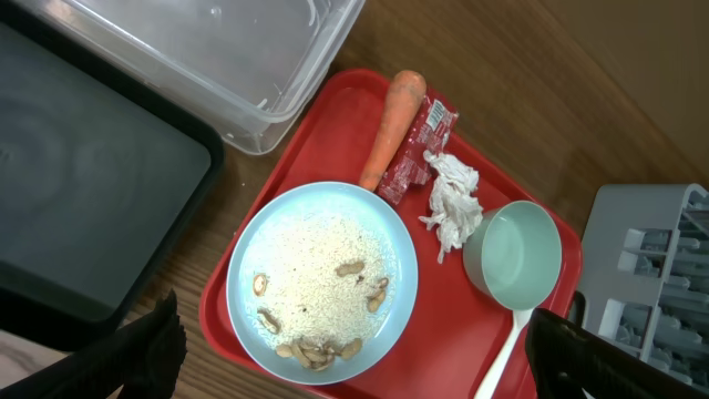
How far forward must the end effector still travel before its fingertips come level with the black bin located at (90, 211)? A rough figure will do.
18 cm
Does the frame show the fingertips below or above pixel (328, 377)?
Above
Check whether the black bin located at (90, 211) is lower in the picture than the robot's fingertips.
No
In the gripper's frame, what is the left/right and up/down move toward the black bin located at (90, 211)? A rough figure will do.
Left: 21 cm, down: 6 cm
